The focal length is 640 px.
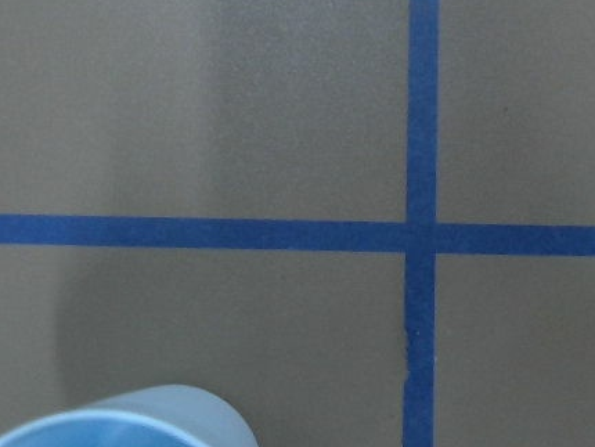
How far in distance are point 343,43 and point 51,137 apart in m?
0.10

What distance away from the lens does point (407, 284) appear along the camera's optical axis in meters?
0.21

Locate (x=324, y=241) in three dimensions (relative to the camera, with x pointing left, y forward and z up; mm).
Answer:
(-9, 211, -6)

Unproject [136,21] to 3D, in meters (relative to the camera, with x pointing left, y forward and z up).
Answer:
(0.055, 0.213, 0.068)

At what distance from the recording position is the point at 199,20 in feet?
0.70

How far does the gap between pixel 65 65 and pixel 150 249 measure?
69 millimetres

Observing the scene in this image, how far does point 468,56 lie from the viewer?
21.3 cm

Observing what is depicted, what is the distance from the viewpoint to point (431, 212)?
0.21 m

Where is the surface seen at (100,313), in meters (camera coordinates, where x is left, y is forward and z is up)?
(0.065, 0.211, -0.030)

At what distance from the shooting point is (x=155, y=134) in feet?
0.70

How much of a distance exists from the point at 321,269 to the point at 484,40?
0.308ft

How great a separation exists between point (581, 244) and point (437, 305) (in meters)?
0.05

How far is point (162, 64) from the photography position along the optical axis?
213 millimetres

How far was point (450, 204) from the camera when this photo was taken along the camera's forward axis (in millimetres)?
212

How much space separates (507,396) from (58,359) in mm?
147

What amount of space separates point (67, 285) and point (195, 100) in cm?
7.5

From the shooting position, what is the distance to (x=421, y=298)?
0.692ft

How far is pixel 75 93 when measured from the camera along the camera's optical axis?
21.3cm
